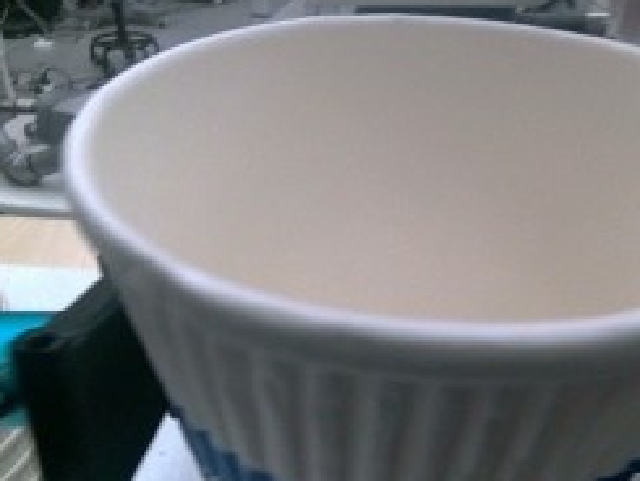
Prompt: How far off is pixel x=207, y=325 from whoever took this picture?
Response: About 5.1 cm.

Prompt: How far off is the cup located at x=432, y=375 from whoever took this picture?
Response: About 4.6 cm.

Prompt: How far off is pixel x=265, y=95 from whoever took this picture?
Response: About 10.6 cm.

Prompt: How far off is pixel x=346, y=252 from whoever took this picture?
Response: About 13.1 cm.

Prompt: How far off is pixel x=212, y=432 from whoever took this picture?
Response: About 6.4 cm.

Prompt: How far off is pixel x=544, y=437 from whoever took this picture?
Response: About 5.1 cm.

